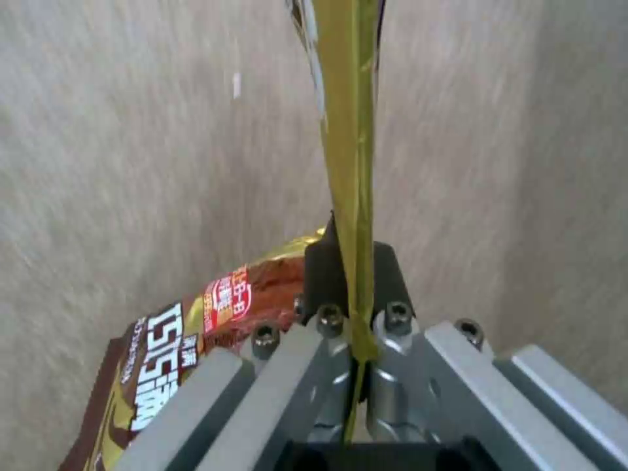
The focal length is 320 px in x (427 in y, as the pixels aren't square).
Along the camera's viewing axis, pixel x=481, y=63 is 26.3 cm out.
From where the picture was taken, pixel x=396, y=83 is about 24.5 cm away.
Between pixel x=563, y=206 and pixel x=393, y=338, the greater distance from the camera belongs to pixel x=563, y=206.
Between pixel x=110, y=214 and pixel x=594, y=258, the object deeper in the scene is pixel x=594, y=258.
